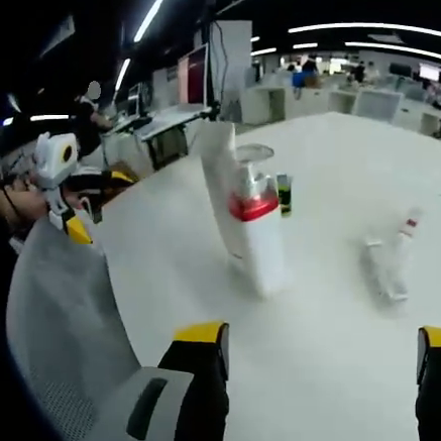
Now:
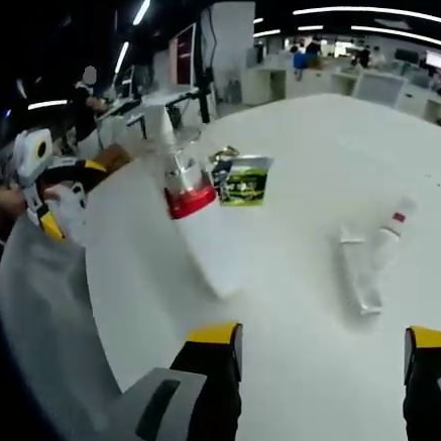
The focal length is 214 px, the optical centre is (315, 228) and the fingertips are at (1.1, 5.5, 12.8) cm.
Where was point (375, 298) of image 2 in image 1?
[402, 288]
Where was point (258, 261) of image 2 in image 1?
[294, 265]
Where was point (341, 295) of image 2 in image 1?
[371, 290]
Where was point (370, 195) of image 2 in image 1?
[384, 205]
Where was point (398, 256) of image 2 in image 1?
[413, 256]
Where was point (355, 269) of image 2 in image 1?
[382, 267]
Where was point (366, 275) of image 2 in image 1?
[391, 271]
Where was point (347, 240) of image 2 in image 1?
[372, 243]
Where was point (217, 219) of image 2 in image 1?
[276, 223]
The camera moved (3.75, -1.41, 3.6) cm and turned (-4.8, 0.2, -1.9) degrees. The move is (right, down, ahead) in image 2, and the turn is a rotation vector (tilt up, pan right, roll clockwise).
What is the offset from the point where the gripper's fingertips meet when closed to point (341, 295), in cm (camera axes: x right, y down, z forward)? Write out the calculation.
Same point in image 1: (371, 290)
Lens distortion: too large to triangulate
Estimated depth ≈ 21.9 cm
Right of the camera ≈ 2.8 cm
Down from the camera ≈ 7.1 cm
Offset = (right, down, depth) − fingertips = (2.8, 7.1, 21.9) − (1.1, 5.5, 12.8) = (1.7, 1.6, 9.1) cm
Is that point where the fingertips would close? no
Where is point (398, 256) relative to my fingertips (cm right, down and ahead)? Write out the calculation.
Same point in image 1: (413, 256)
Lens distortion: too large to triangulate
Estimated depth ≈ 25.7 cm
Right of the camera ≈ 10.6 cm
Down from the camera ≈ 3.6 cm
Offset = (right, down, depth) − fingertips = (10.6, 3.6, 25.7) − (1.1, 5.5, 12.8) = (9.5, -1.9, 12.9) cm
Is that point where the fingertips would close? no
